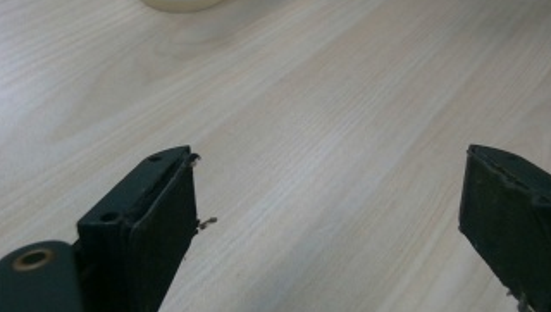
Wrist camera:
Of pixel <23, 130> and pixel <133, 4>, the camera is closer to pixel <23, 130>.
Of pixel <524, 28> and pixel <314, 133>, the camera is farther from pixel <524, 28>.
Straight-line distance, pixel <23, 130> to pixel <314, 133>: 14 centimetres.
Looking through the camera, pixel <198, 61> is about 22 centimetres away.
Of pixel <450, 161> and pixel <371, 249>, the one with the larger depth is pixel <450, 161>.
